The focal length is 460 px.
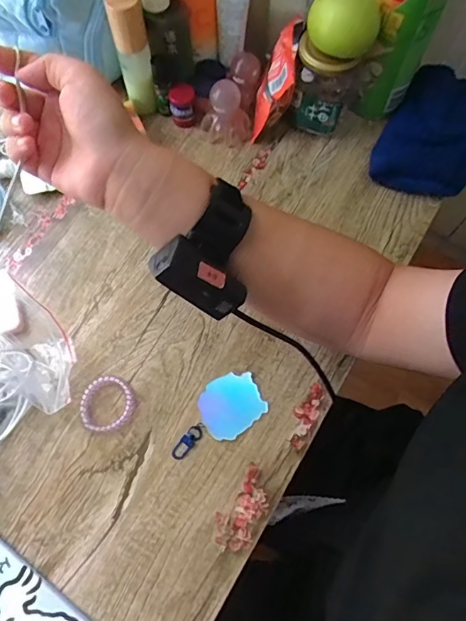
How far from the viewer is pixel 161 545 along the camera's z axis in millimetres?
394

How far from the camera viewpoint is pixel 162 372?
44.6 cm

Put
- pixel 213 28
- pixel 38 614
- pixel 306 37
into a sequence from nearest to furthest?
pixel 38 614 < pixel 306 37 < pixel 213 28

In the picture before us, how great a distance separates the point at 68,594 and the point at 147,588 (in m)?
0.07

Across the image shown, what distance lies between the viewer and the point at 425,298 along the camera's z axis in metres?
0.34

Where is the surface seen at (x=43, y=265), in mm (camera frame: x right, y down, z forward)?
(-200, -47, 485)

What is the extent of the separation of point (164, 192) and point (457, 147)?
13.78 inches

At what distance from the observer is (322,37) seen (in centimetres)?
45.0

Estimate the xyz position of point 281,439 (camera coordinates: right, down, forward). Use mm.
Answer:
(45, 119, 424)

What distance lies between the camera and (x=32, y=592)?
14.72 inches

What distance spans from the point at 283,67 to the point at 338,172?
12.7cm

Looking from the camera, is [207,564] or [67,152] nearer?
[67,152]

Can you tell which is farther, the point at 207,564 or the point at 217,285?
the point at 207,564

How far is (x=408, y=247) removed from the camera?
1.619ft

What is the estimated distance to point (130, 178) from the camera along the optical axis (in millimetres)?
318

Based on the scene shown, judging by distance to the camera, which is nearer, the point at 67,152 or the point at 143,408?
the point at 67,152

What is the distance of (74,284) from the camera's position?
478mm

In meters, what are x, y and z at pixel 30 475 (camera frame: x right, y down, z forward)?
(-0.183, 0.149, 0.415)

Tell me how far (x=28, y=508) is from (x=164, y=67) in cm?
46.4

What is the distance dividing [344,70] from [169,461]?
16.41 inches

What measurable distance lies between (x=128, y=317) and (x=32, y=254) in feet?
0.42

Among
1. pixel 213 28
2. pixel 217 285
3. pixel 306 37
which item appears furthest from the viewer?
pixel 213 28

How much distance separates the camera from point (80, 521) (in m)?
0.40
